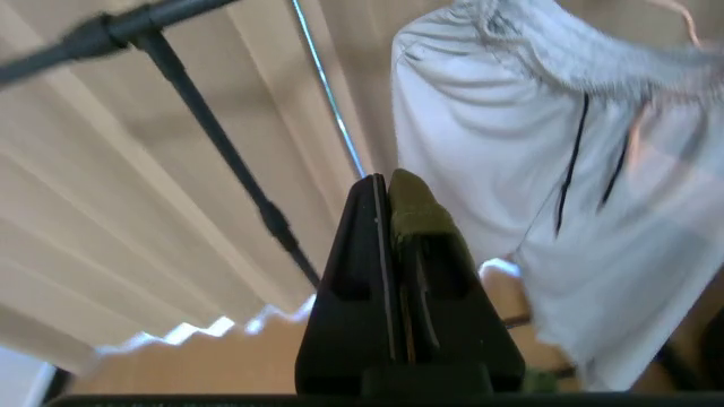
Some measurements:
What's the z-distance of the surface at (687, 217) from the camera?
A: 366 millimeters
B: 91 millimeters
C: 735 millimeters
D: 182 millimeters
=> A
Estimate the depth separation of the surface at (253, 358) relative to the surface at (569, 31).
A: 446 millimeters
B: 1995 millimeters
C: 943 millimeters
D: 4220 millimeters
=> C
I'd like the distance from the camera to the surface at (498, 227).
A: 543 millimeters
B: 1115 millimeters
=> A
